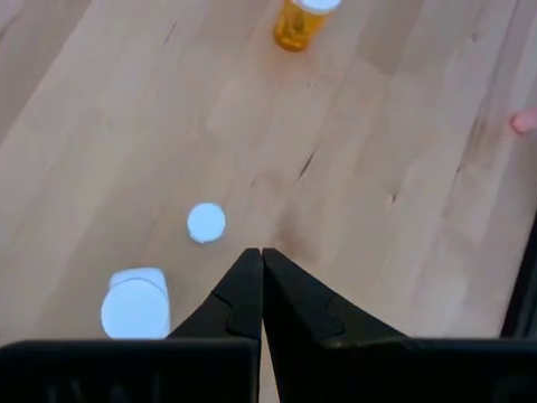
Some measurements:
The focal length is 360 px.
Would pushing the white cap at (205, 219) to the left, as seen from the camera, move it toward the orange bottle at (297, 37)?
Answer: no
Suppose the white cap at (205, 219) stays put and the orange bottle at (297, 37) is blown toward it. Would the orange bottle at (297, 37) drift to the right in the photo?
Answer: no
